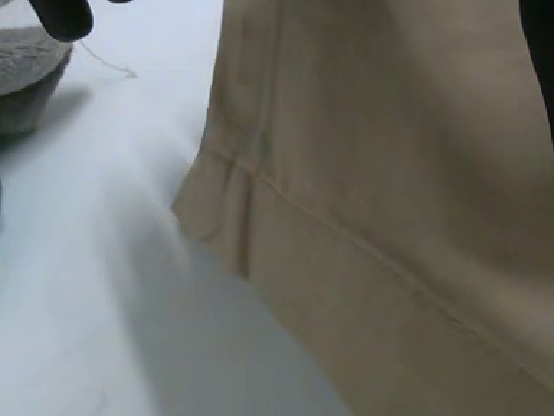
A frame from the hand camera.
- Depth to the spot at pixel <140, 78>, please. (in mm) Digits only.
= 324
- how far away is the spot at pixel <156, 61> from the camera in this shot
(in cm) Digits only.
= 33.4
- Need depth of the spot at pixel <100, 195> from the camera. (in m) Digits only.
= 0.255
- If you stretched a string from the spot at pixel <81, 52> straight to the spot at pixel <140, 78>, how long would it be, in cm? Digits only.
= 8.6
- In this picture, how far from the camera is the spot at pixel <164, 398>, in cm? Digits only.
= 17.2
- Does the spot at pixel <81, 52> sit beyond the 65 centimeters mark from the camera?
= No.
